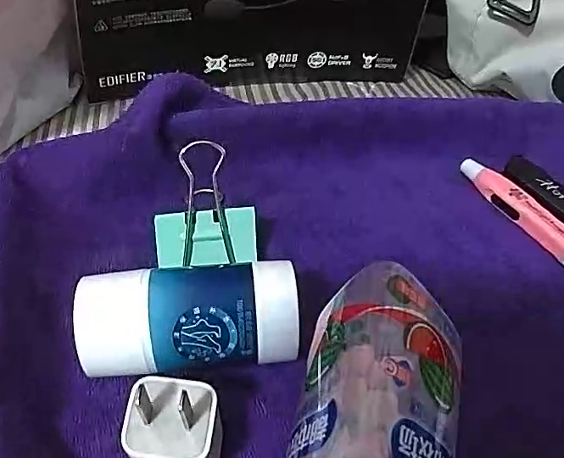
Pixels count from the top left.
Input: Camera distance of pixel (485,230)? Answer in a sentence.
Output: Relative to the camera, pixel (485,230) sits at a depth of 24.4 cm.
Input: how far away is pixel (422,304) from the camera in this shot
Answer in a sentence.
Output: In camera coordinates, pixel (422,304) has a depth of 11.2 cm.
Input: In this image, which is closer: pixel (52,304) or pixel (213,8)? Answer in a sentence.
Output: In this photo, of pixel (52,304) and pixel (213,8), the one closer to the camera is pixel (52,304).
